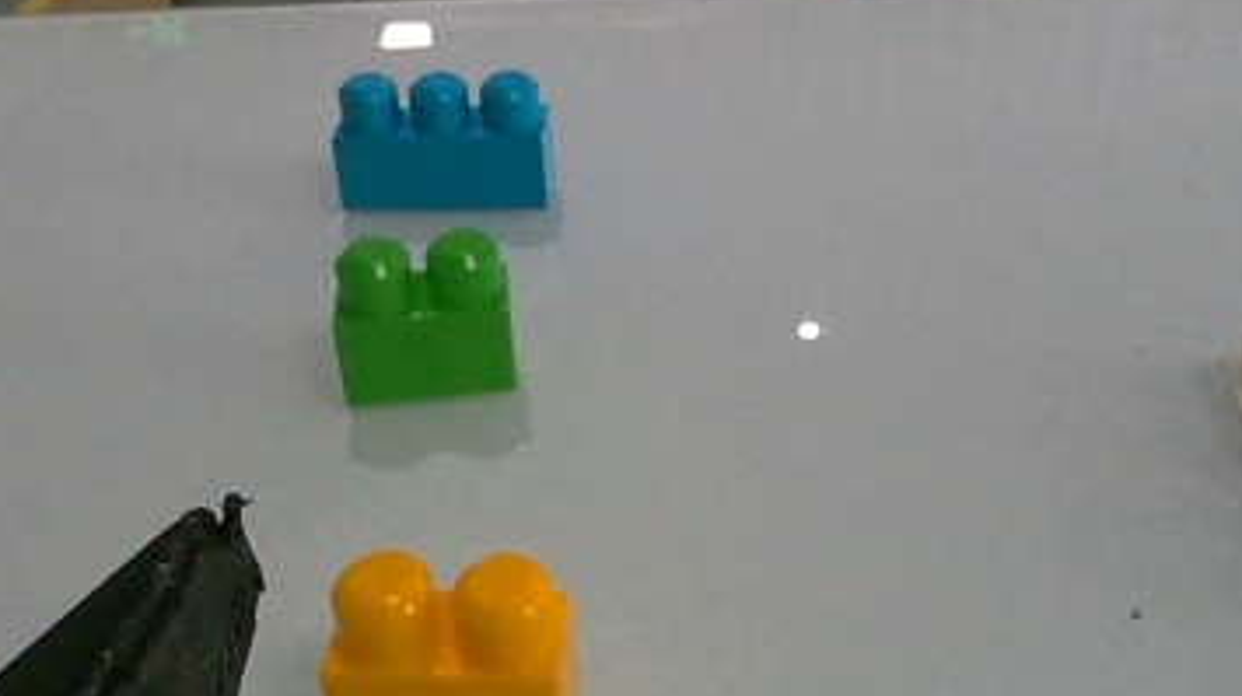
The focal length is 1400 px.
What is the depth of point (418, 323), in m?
0.503
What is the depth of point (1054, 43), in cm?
82.3
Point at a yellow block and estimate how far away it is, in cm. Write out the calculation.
Pixel: (449, 662)
Edges: (323, 664), (575, 664)
Apparent size = 575 - 323 = 252 px
True size: about 6.7 cm
Depth = focal length * true size / apparent size = 1400 * 6.7 / 252 = 37.2 cm
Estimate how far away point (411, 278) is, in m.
0.512
